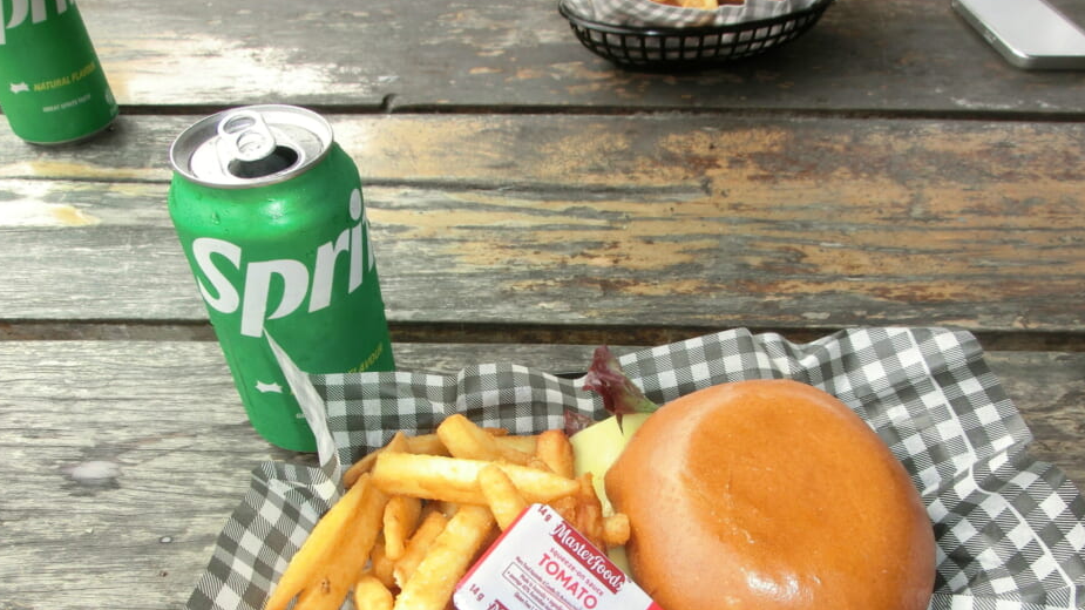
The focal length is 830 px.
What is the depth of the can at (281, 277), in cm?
32.7
